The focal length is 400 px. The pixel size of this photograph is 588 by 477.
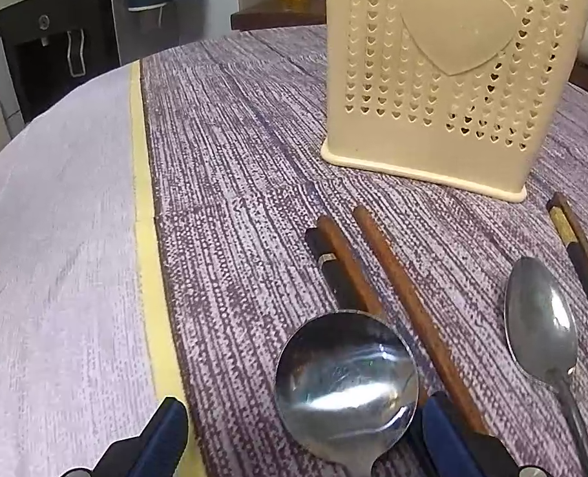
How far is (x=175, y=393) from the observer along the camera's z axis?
0.128 meters

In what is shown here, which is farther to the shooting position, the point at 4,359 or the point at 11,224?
the point at 11,224

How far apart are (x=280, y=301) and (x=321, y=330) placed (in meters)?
0.037

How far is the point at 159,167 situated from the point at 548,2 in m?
0.242

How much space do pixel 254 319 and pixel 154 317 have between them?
4.2 cm

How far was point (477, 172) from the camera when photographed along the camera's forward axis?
21.6cm

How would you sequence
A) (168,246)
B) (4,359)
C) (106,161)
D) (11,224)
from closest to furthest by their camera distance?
(4,359) < (168,246) < (11,224) < (106,161)

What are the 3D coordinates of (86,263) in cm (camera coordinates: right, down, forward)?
(-10.3, 0.9, 17.8)

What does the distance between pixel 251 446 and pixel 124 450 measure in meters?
0.049

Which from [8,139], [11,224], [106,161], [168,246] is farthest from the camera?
[8,139]

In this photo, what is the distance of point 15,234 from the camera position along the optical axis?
0.199 meters

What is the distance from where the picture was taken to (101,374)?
0.435 ft

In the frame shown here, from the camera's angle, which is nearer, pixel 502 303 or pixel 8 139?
pixel 502 303

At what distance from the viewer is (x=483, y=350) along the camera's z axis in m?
0.140

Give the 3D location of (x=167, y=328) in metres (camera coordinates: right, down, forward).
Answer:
(-0.051, 0.035, 0.149)

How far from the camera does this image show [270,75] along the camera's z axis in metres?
0.372

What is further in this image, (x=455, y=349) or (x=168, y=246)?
(x=168, y=246)

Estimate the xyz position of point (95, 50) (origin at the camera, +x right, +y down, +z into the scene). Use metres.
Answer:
(-0.383, -0.383, 0.646)

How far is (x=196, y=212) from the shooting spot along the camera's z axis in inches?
8.00

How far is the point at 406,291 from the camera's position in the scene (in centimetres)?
16.0

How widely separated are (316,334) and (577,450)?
0.361ft

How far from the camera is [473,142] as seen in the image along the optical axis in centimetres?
20.5

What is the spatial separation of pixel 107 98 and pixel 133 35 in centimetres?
46.2
